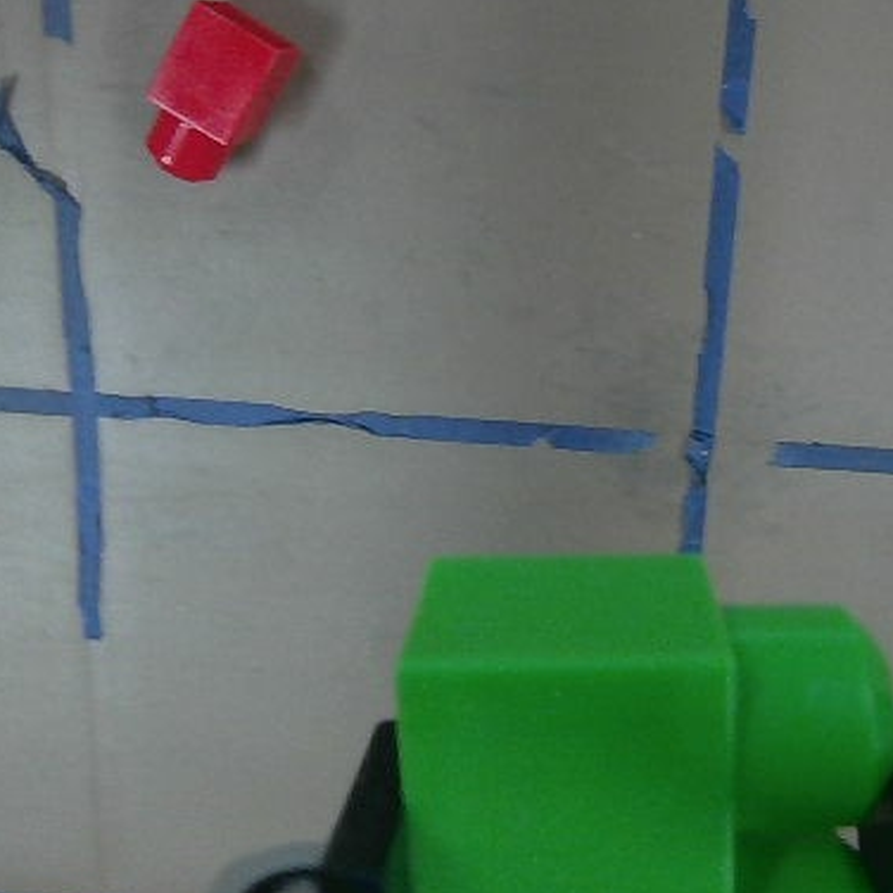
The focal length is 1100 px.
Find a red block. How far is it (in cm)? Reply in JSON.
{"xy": [226, 70], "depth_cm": 35.8}
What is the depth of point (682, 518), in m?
0.434
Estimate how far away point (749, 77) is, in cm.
38.6
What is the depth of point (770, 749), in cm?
13.0
